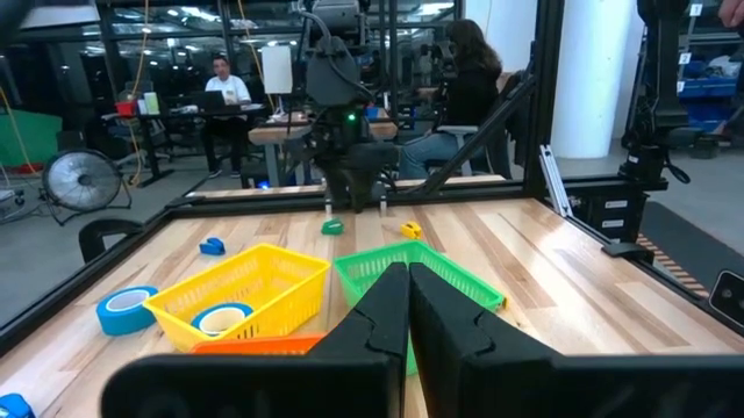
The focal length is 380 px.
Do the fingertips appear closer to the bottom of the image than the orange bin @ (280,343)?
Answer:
No
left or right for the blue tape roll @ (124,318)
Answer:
Left
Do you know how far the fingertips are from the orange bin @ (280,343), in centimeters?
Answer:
21.7 cm
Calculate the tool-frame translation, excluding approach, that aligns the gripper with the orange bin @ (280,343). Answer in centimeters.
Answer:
Left 8.4 cm; down 14.0 cm
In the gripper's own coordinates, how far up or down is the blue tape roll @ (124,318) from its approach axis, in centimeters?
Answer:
Down 18.4 cm
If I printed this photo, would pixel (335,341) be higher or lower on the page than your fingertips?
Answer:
Lower
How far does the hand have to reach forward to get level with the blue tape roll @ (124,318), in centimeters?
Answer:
23.4 cm
